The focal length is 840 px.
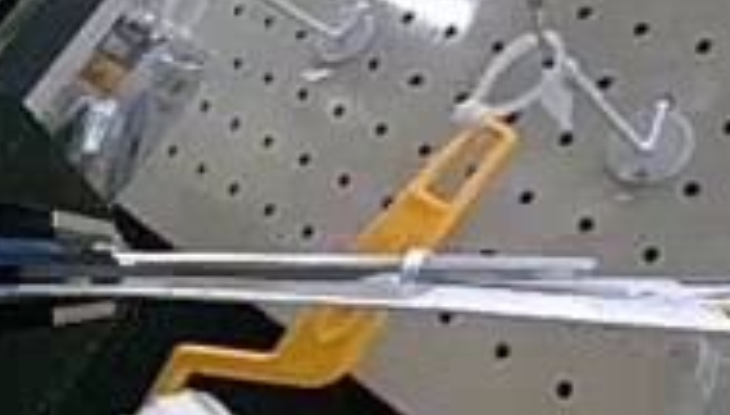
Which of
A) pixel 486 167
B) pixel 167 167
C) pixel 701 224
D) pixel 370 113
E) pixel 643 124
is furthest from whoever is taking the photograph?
pixel 167 167

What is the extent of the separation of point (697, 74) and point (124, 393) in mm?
313

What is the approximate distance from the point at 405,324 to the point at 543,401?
0.226 feet

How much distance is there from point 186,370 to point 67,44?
412 millimetres

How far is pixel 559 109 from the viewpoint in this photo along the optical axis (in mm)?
257

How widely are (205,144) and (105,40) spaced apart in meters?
0.083

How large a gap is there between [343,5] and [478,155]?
0.136 meters

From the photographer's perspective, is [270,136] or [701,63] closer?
[701,63]

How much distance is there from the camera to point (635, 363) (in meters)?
0.277

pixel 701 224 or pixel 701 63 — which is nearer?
pixel 701 224

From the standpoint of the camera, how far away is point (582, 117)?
1.102ft

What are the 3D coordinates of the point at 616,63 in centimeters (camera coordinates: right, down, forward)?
(10.4, -5.9, 34.0)

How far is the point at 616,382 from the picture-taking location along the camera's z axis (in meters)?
0.278

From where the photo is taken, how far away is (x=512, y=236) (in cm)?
32.6

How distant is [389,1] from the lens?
1.404 feet

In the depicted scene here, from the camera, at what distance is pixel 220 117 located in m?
0.450

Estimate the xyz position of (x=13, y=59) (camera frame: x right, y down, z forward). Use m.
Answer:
(-0.251, -0.105, 0.635)

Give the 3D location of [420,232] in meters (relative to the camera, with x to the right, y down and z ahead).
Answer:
(0.016, 0.007, 0.231)

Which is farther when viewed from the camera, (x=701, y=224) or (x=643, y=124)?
(x=643, y=124)

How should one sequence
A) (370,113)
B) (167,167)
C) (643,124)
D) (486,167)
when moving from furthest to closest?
(167,167)
(370,113)
(643,124)
(486,167)

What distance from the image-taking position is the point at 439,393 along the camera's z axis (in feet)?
1.019

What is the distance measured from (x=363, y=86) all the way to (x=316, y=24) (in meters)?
0.037

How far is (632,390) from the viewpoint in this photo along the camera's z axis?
27.4cm
